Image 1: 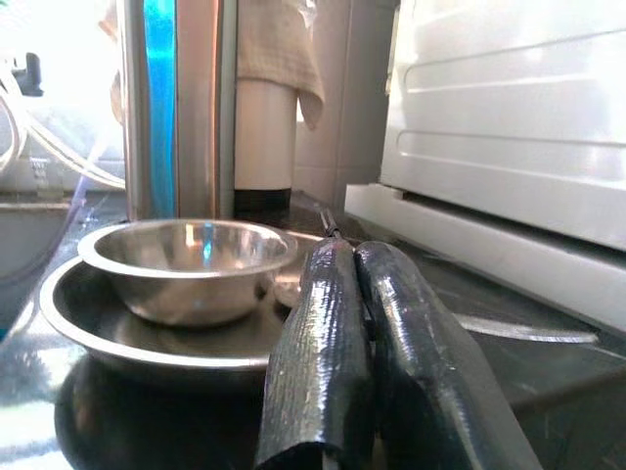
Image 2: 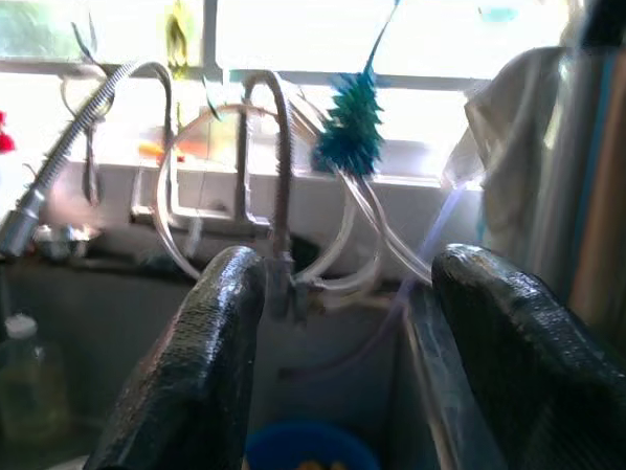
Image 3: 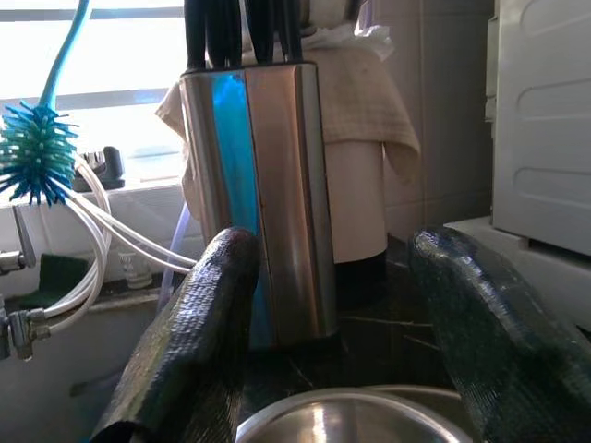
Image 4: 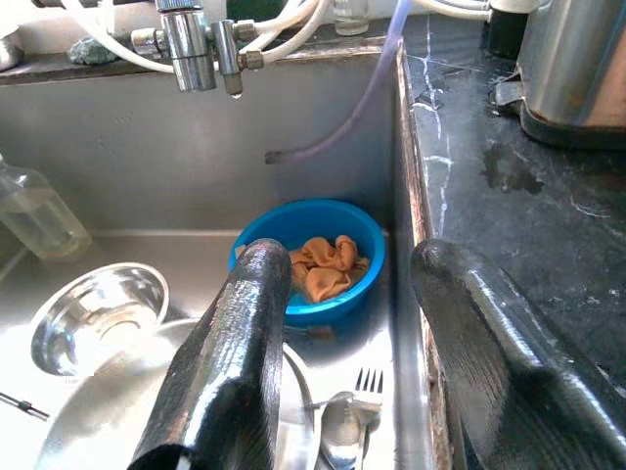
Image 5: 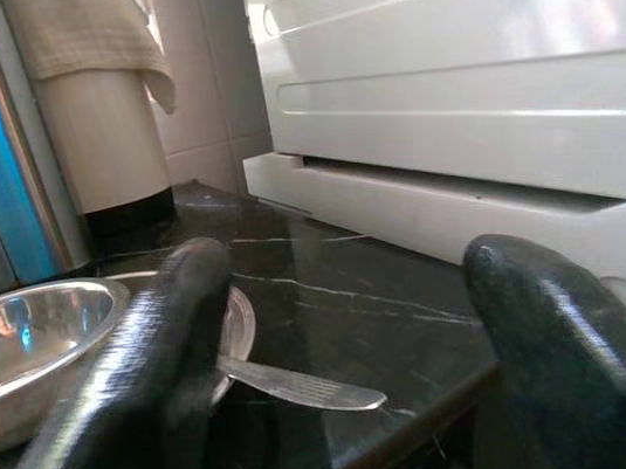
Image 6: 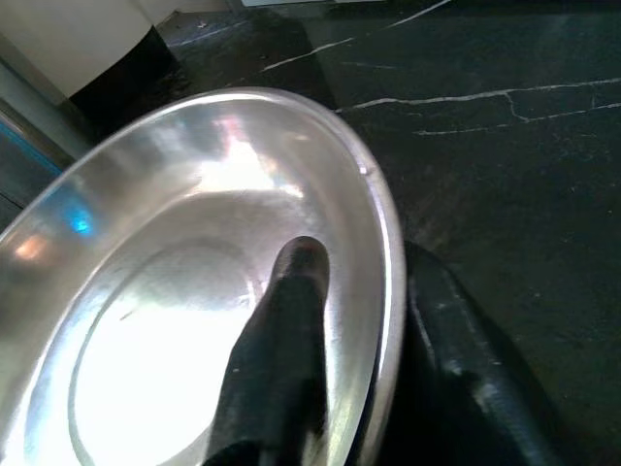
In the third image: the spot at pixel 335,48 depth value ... 39 centimetres
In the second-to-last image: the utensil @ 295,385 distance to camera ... 21 centimetres
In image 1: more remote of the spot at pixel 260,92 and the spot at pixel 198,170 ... the spot at pixel 260,92
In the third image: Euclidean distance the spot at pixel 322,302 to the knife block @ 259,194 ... 11 centimetres
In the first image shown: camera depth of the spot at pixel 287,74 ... 51 centimetres
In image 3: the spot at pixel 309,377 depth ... 29 centimetres
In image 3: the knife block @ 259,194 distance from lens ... 29 centimetres
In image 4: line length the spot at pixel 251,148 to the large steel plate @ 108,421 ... 29 centimetres
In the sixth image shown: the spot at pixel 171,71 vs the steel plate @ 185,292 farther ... the spot at pixel 171,71
